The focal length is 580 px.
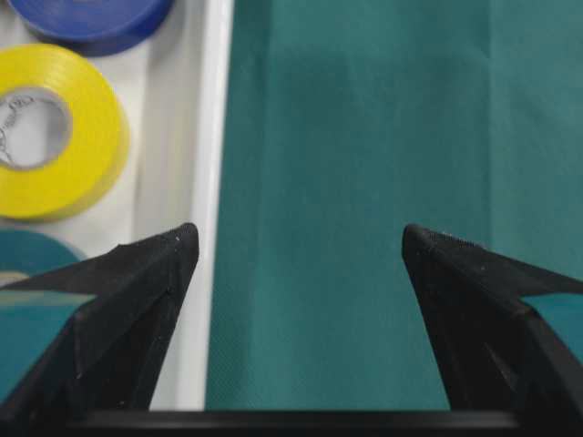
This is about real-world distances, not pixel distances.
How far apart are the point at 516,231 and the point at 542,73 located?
7.8 cm

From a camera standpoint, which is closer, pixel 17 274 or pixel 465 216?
pixel 17 274

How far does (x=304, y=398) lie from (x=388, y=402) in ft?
0.12

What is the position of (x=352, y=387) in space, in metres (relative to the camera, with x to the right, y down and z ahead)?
(0.030, 0.073, 0.243)

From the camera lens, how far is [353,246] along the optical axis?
0.25m

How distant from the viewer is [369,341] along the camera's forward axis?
0.809 feet

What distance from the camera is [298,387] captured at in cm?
24.2

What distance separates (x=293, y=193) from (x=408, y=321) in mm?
75

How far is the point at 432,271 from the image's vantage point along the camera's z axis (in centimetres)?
13.7

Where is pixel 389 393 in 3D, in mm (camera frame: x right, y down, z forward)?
(45, 75, 242)

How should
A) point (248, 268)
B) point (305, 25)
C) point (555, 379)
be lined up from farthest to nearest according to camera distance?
point (305, 25)
point (248, 268)
point (555, 379)

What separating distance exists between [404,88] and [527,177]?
0.227ft

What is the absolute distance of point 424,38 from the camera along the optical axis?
27.4cm

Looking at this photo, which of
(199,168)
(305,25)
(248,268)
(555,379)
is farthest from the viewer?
(305,25)

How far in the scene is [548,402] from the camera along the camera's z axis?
8.6 centimetres

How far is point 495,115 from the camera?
0.876ft

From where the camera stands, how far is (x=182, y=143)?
25.1 cm

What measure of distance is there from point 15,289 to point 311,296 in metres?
0.16

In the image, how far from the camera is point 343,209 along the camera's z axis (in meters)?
0.26

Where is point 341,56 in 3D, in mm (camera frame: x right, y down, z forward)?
(28, -74, 271)

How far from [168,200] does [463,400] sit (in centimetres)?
16.4

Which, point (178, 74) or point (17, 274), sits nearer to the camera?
point (17, 274)

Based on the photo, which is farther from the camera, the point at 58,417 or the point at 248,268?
the point at 248,268
